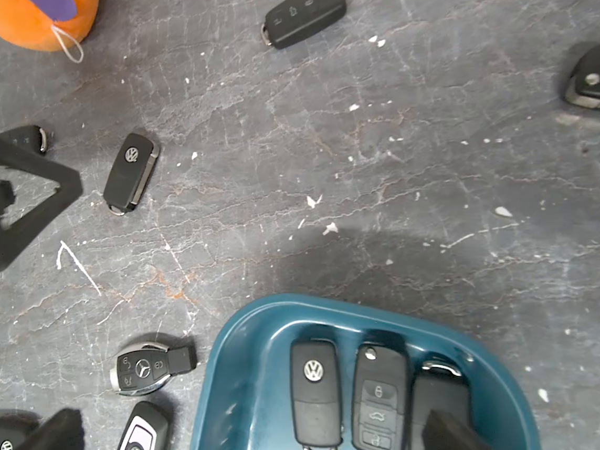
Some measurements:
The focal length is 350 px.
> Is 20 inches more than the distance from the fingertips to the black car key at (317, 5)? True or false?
true
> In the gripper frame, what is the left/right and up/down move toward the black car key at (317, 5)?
right 1.7 inches and up 4.2 inches
